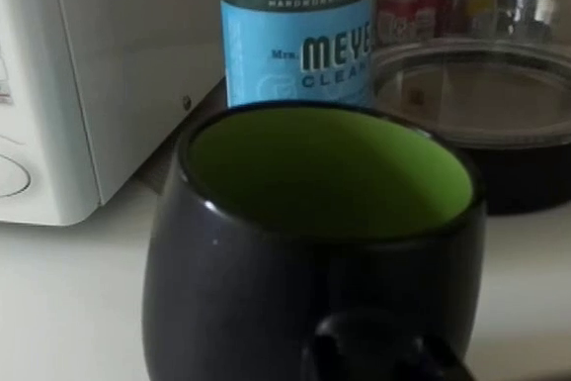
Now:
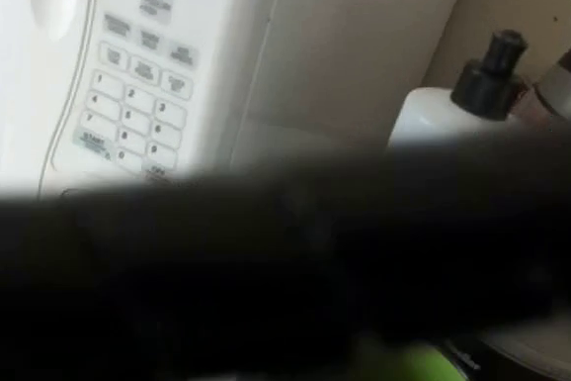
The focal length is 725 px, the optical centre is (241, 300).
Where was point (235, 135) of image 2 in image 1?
[59, 13]
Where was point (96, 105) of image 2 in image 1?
out of view
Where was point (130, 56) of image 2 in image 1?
out of view
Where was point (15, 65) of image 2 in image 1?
out of view
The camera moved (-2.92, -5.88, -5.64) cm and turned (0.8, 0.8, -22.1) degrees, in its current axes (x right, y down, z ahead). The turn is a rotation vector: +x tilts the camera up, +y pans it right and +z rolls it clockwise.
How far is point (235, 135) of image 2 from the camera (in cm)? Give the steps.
In image 1: (59, 13)
Lens distortion: small
With the camera's turn undone = (59, 13) rotated by (-0.8, -0.8, 22.1) degrees = (169, -25)
Parallax in y = -25 - 135 = -160 px
Pixels from centre = -25 - 300 = -325 px
Depth = (focal length · move down - pixels from centre · move ahead) / parallax = (725 · (-5.88) - (-325) · (-5.64)) / (-160) = (-4263 - 1833) / (-160) = -6096 / (-160) = 38.1 cm
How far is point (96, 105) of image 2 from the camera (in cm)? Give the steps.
In image 1: out of view, so can't triangulate
Estimated depth ≈ 38.2 cm
